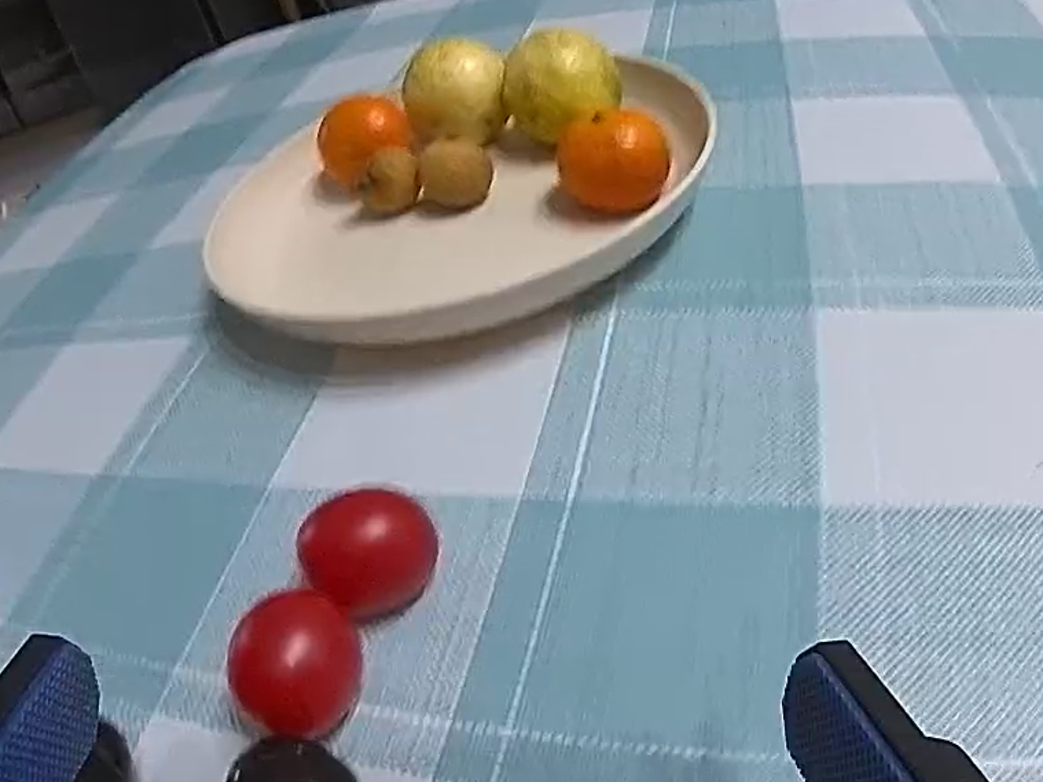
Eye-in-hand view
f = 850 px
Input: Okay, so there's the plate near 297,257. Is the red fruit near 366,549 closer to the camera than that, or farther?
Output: Closer
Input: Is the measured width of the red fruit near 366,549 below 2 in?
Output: Yep
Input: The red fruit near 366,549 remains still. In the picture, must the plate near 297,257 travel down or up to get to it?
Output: Down
